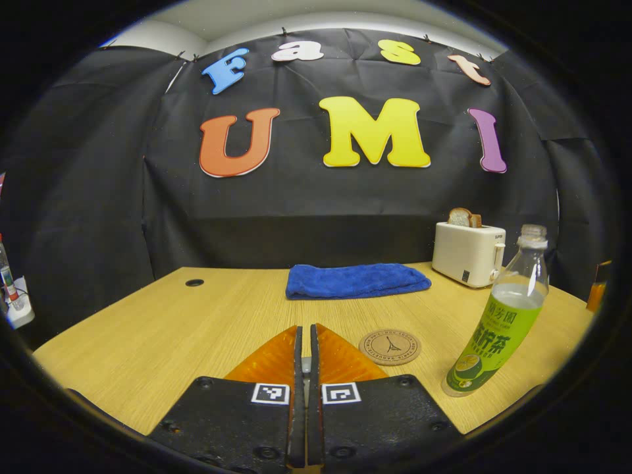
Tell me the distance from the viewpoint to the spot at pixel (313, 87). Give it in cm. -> 59.0
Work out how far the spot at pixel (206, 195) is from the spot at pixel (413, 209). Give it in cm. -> 67.3
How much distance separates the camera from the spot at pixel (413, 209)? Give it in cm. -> 58.0
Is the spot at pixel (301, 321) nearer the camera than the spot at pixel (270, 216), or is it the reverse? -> spot at pixel (301, 321)
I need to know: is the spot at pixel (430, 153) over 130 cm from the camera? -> No.
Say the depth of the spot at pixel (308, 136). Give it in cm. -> 60.7
